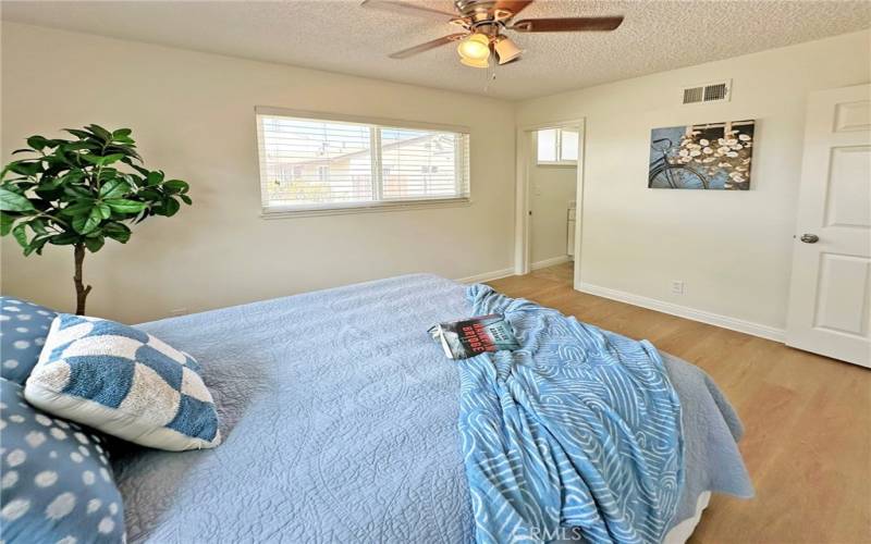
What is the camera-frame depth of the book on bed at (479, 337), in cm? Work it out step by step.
Opposite edges: (432, 338), (509, 324)
Physical size across the view ≈ 32.0 cm
Size in pixels = √((509 - 432)² + (338 - 324)²) = 78 px
Focal length ≈ 420 px
Distance = focal length × physical size / size in pixels = 420 × 32.0 / 78 = 172.3 cm
